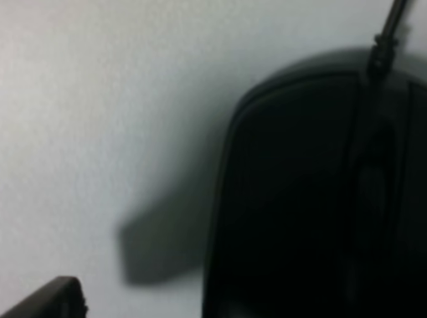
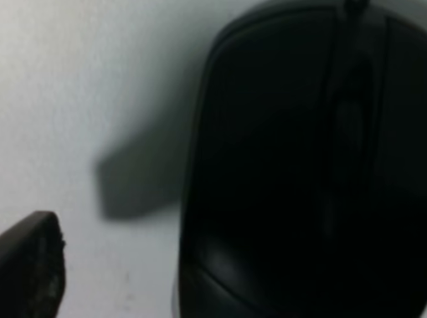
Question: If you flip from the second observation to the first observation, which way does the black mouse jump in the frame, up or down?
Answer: down

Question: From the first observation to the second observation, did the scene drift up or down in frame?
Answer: up

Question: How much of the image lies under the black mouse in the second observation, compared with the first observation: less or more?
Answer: more

